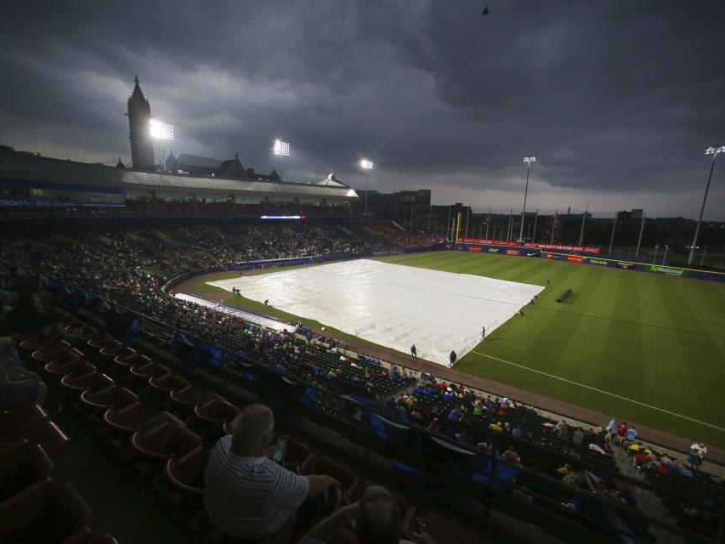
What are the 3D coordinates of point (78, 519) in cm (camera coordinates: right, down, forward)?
(-229, 200, 254)

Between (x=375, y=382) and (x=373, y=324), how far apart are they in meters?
10.0

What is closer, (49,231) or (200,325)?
(200,325)

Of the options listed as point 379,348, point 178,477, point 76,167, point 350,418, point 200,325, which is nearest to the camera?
point 178,477

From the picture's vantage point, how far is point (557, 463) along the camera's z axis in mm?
9122

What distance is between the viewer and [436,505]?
444 cm

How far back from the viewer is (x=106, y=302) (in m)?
9.45

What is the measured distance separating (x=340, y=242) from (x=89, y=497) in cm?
5865

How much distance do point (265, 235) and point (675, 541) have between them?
5503 centimetres

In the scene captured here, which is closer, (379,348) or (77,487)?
(77,487)

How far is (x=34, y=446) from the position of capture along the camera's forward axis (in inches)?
125

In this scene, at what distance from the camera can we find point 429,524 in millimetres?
3767

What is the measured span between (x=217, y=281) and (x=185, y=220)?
768 inches

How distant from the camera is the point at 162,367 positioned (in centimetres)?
628

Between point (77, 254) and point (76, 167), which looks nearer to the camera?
point (77, 254)

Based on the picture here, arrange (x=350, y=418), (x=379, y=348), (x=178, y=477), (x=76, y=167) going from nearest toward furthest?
1. (x=178, y=477)
2. (x=350, y=418)
3. (x=379, y=348)
4. (x=76, y=167)

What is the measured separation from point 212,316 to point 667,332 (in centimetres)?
3199

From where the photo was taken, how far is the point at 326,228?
221 feet

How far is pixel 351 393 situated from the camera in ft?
39.5

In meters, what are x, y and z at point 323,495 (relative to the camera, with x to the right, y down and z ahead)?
(-0.35, 1.96, 2.84)

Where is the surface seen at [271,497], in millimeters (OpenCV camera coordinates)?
(-680, 1678, 2398)

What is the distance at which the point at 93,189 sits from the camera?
38.2 metres

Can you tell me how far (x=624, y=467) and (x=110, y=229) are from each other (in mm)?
49983
